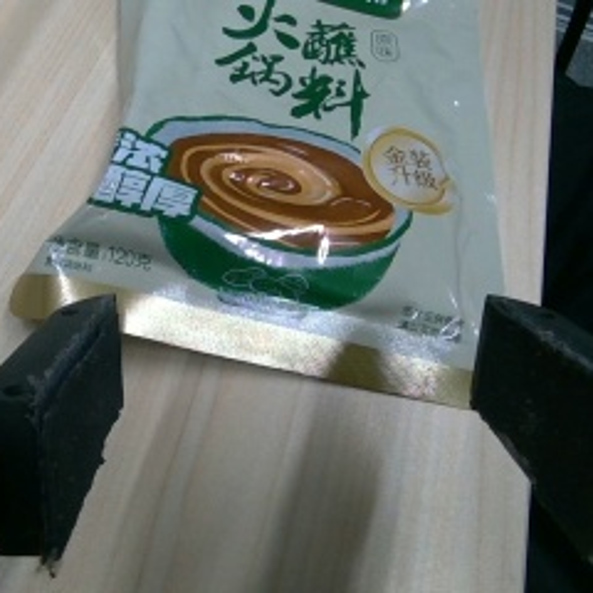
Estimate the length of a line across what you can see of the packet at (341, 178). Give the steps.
Actual size ≈ 10.7 cm
Endpoints: (119, 132), (494, 210)
Apparent size = √((494 − 119)² + (210 − 132)²) = 383 px
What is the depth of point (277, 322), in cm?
13.0
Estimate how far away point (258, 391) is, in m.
0.132
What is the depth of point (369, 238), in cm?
13.6
